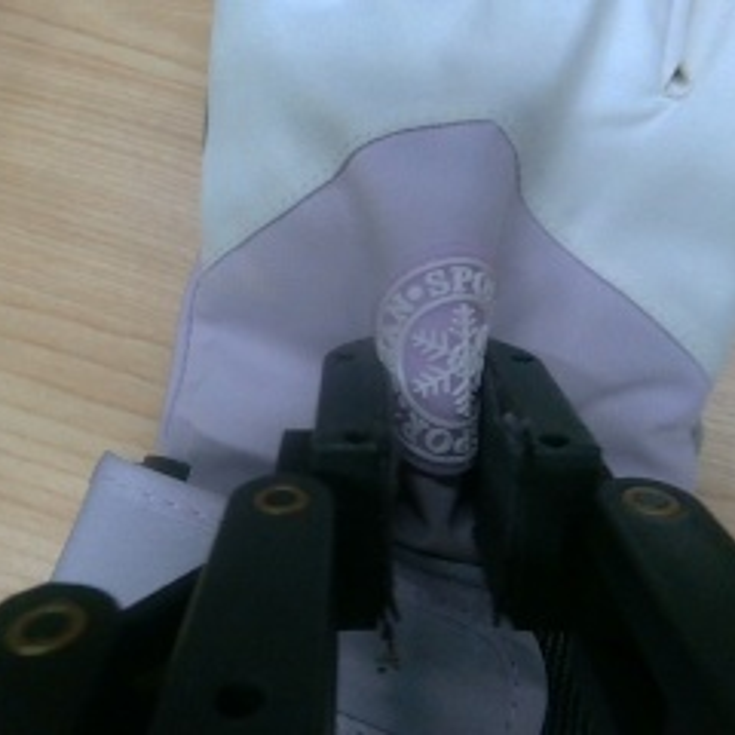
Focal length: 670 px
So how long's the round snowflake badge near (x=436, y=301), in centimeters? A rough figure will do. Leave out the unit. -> 3
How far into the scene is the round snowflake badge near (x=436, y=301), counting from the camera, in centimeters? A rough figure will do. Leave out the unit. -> 9
